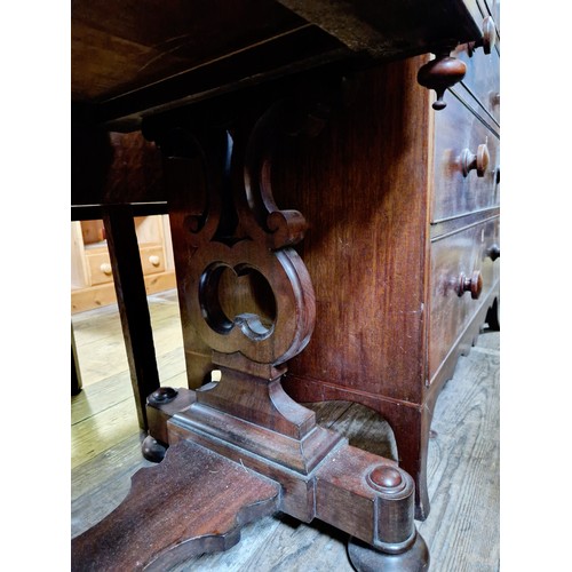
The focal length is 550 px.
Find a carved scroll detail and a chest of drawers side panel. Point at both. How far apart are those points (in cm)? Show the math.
Carved scroll detail: at (238, 235), depth ≈ 85.8 cm
Chest of drawers side panel: at (367, 237), depth ≈ 86.3 cm
Difference in the image plane ≈ 20.1 cm
Depth difference = 86.3 − 85.8 = 0.5 cm
Total distance = √(difference in the image plane² + depth difference²) = √(20.1² + 0.5²) = 20.1 cm
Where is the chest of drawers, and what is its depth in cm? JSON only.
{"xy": [392, 241], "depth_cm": 84.1}
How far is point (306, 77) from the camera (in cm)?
75.2
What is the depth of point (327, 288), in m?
0.924
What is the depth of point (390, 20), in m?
0.620
